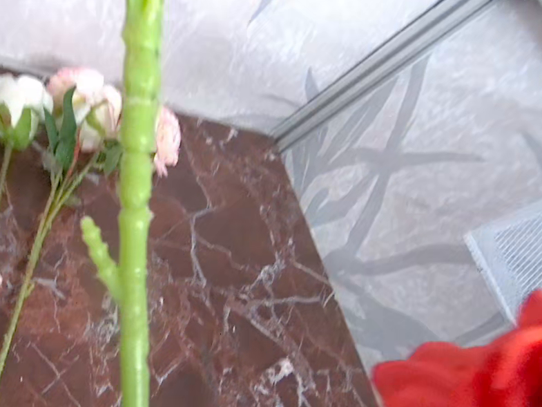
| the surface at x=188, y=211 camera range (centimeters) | 54.5 |
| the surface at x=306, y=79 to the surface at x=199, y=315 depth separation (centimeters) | 26.4 |
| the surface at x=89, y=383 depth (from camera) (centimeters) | 34.7 |
